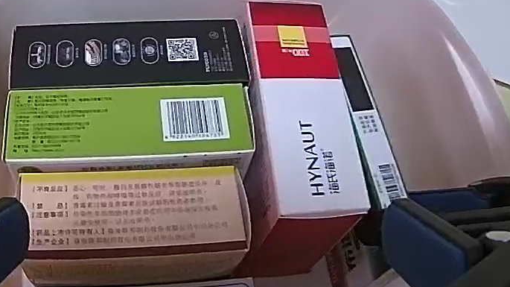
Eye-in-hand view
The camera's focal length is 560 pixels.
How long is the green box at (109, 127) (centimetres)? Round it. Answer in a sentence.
The true length of the green box at (109, 127), not its pixel size, is 12 centimeters.
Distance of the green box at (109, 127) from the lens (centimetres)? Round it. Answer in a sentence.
Seen from the camera, the green box at (109, 127) lies at a depth of 26 centimeters.
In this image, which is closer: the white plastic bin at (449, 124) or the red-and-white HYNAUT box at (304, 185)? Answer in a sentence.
Between the white plastic bin at (449, 124) and the red-and-white HYNAUT box at (304, 185), the lens is nearest to the red-and-white HYNAUT box.
